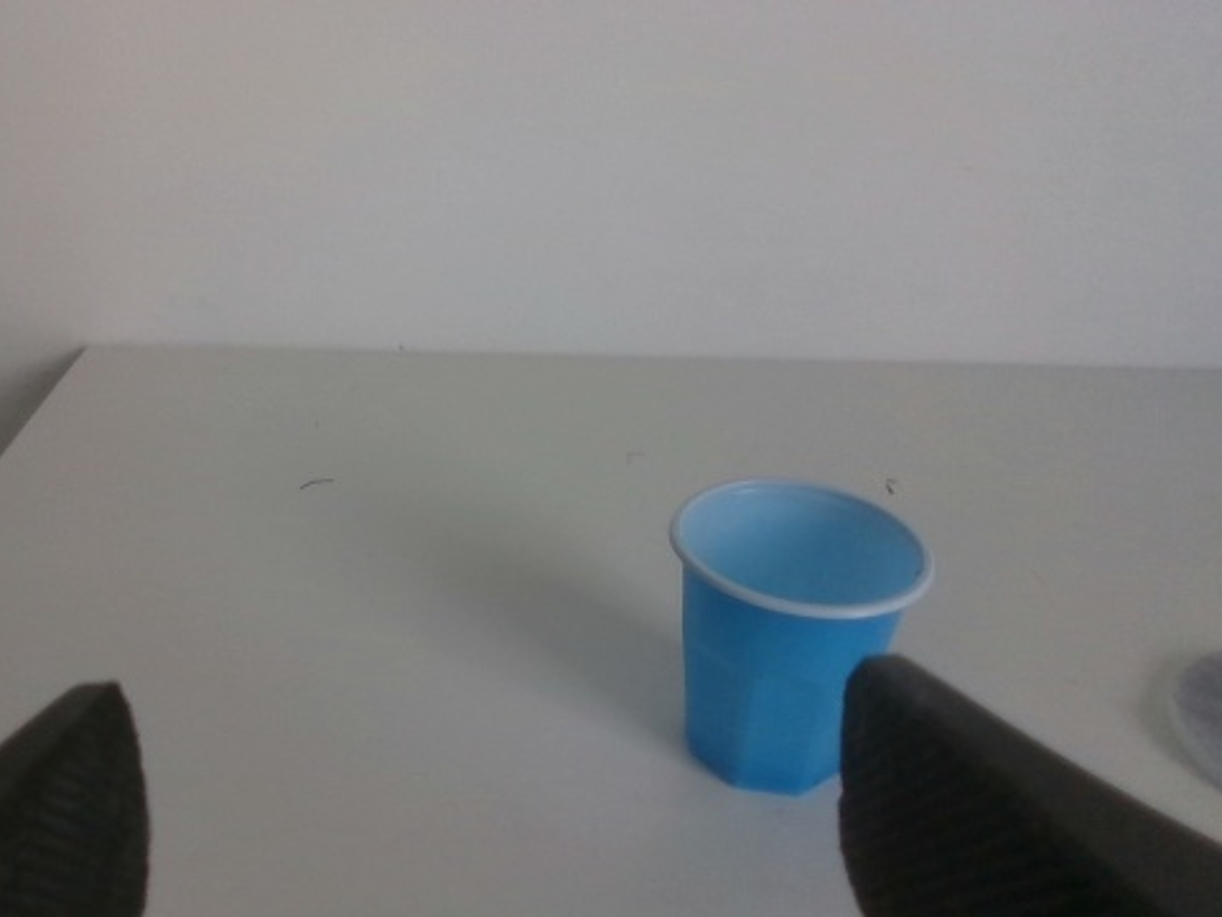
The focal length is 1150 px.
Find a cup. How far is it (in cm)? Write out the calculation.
Location: (805, 561)
Opposite edges: (698, 758), (833, 489)
Apparent size = sqrt((833 - 698)^2 + (758 - 489)^2) = 301 px
Actual size ≈ 9.3 cm
Depth = focal length * actual size / apparent size = 1150 * 9.3 / 301 = 35.5 cm
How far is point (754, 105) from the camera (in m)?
0.58
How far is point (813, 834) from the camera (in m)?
0.34
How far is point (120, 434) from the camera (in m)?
0.56
